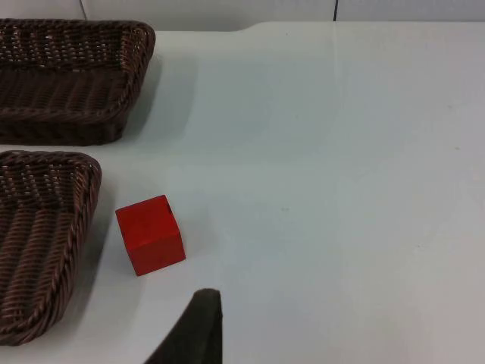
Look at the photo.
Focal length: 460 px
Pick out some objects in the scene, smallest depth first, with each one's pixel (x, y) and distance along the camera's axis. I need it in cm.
1. red cube: [151, 233], 41.1 cm
2. brown wicker basket: [48, 200], 48.3 cm
3. brown wicker basket: [62, 82], 61.6 cm

